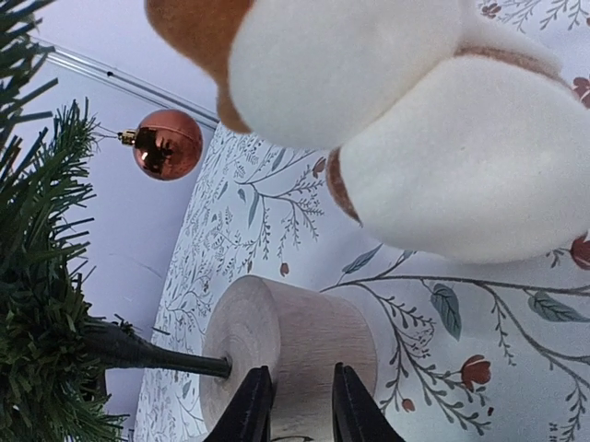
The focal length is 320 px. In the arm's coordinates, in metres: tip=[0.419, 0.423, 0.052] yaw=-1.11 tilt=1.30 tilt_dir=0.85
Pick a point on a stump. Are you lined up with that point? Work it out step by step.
Stump: at (295, 331)
Spot straight below the gripper: (300, 380)
Gap right in the picture ≈ -0.002 m
Gap up in the picture ≈ 0.018 m
Picture right, in the arm's axes = (cos(yaw), sin(yaw)) = (cos(-1.11), sin(-1.11)) = (0.445, -0.896)
Picture up, in the arm's axes = (-sin(yaw), cos(yaw)) = (0.896, 0.445)
Move = gap right · picture right + gap up · picture up = -0.002 · (0.445, -0.896) + 0.018 · (0.896, 0.445) = (0.015, 0.010) m
Target = tip + move = (0.419, 0.423) + (0.015, 0.010) = (0.434, 0.433) m
Distance to move = √(0.015² + 0.010²) = 0.018 m
Lined up (within 0.02 m)? 0.018 < 0.02, so yes
